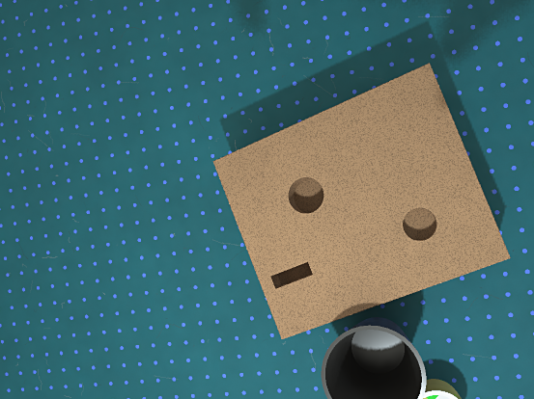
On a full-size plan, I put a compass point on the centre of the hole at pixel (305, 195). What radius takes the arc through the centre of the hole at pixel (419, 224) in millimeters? Around 89 millimeters.
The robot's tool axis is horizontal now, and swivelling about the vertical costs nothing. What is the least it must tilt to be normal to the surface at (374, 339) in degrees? Around 90°.
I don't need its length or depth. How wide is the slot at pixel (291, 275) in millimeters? Around 11 millimeters.
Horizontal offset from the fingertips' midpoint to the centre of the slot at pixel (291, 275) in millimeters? Around 68 millimeters.
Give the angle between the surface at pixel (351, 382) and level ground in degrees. Around 82°.
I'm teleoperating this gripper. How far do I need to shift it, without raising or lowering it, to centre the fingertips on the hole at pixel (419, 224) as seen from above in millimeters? Around 77 millimeters.
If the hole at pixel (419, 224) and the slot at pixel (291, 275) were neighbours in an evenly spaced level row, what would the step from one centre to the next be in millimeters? Around 105 millimeters.
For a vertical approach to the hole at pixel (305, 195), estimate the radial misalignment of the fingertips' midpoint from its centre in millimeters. Around 104 millimeters.
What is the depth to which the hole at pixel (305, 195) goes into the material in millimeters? Around 21 millimeters.
